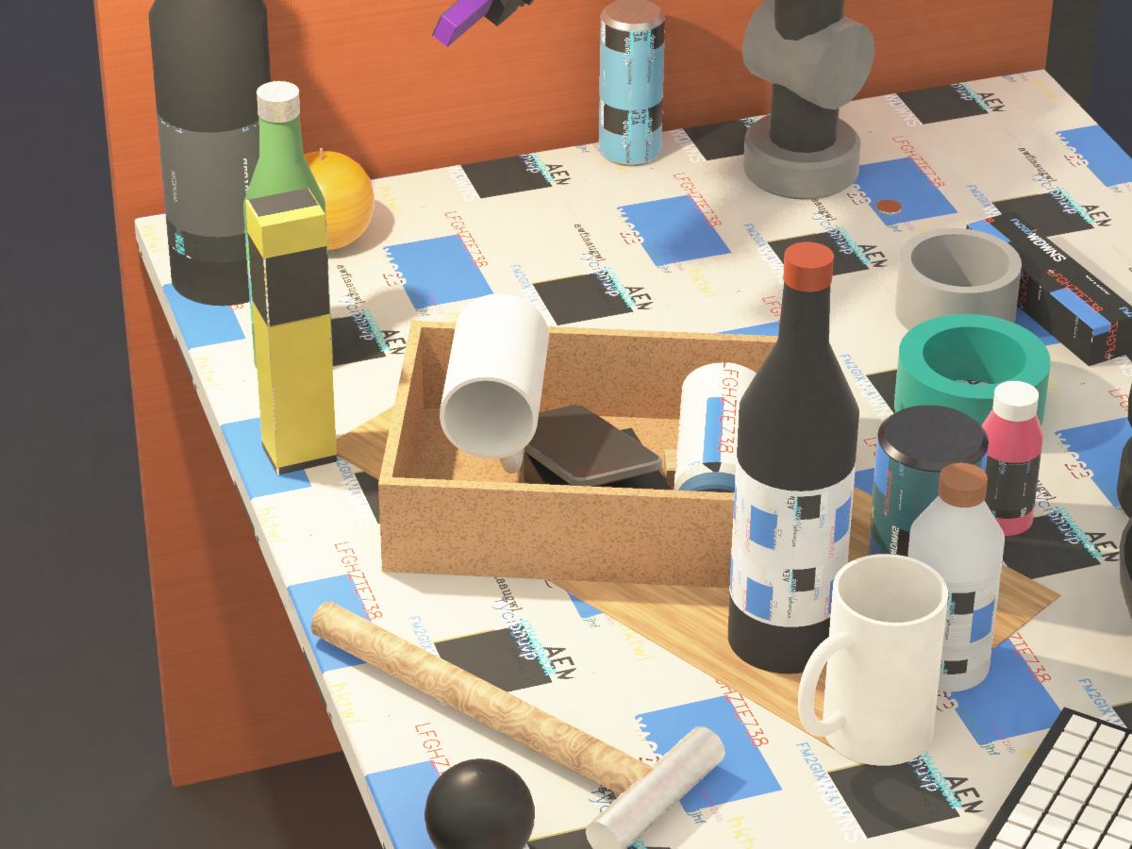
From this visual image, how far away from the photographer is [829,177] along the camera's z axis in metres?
2.39

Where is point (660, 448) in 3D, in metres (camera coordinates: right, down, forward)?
(0.069, 0.017, 2.108)

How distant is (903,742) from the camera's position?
5.997ft

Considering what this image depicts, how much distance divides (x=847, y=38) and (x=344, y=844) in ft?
2.95

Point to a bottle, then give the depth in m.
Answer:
[965, 570], 1.836 m

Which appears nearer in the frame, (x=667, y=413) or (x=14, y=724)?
(x=667, y=413)

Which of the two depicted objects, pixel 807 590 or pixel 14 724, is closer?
pixel 807 590

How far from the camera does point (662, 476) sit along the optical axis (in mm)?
2032

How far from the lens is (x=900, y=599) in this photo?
72.54 inches

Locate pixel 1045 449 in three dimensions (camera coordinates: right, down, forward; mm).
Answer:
(350, 18, 2117)

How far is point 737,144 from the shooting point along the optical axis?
8.119ft

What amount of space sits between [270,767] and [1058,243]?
936 mm

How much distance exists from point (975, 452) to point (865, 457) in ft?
0.63

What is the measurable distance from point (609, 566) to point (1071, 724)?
0.33 metres

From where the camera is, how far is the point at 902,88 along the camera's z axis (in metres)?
2.57

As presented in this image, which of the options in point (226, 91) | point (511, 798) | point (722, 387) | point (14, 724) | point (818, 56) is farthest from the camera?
point (14, 724)

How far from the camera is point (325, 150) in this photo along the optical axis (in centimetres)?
241.6

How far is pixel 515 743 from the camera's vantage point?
1.85m
